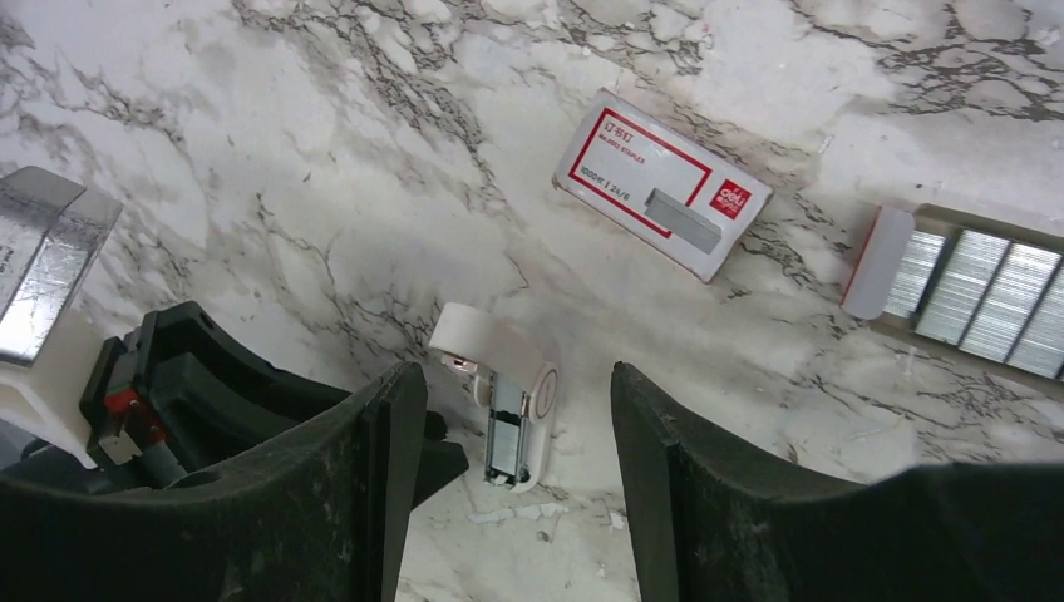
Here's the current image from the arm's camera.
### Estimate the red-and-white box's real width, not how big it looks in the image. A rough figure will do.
Around 0.03 m, I'd say.

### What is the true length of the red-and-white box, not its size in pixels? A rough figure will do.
It comes to about 0.07 m.

